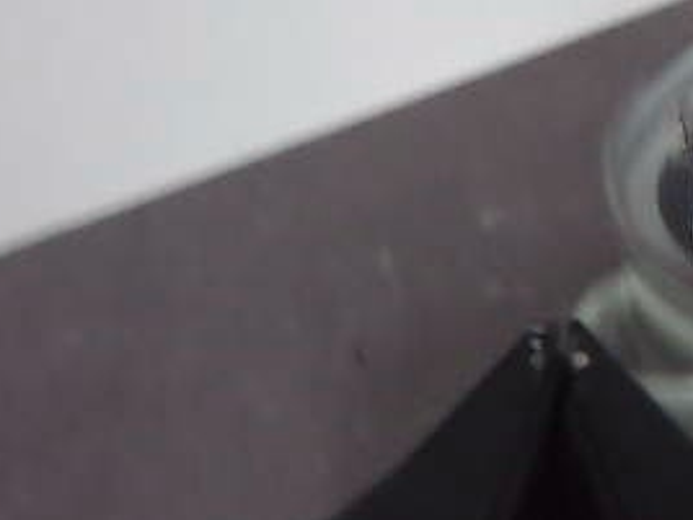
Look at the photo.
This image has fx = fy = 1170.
Is it the case that the point at 479,456 lies farther from the camera than the point at 464,78? True or false?
false

Along the camera's optical axis, how much farther is the point at 329,205 than the point at 510,247? I need it in m.
0.106

How much distance separates the camera from the point at 565,81? I need it in m.
0.789

how far apart the point at 37,16 and the point at 510,247
I need it in m.
0.368

Is the gap between the camera and the point at 37,16 smaller than 1.6 metres? True or false?
true

Camera-to-point at 321,159 range? I need it in m.
0.812

How long would a straight line from the point at 464,78 to the point at 565,81 be? I need it in m.
0.089

